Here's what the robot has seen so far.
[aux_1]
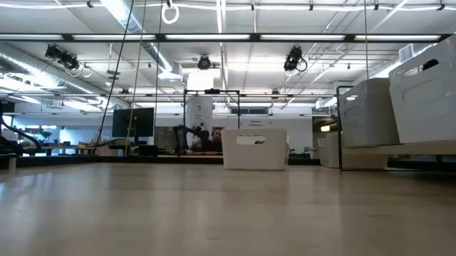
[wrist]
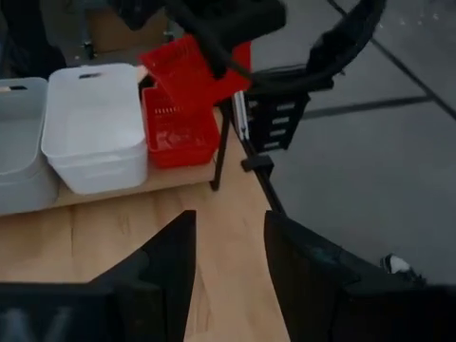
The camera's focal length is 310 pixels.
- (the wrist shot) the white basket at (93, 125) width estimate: 14.4 cm.
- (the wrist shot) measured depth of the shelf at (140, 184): 48.9 cm.
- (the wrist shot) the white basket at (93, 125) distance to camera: 52.6 cm.
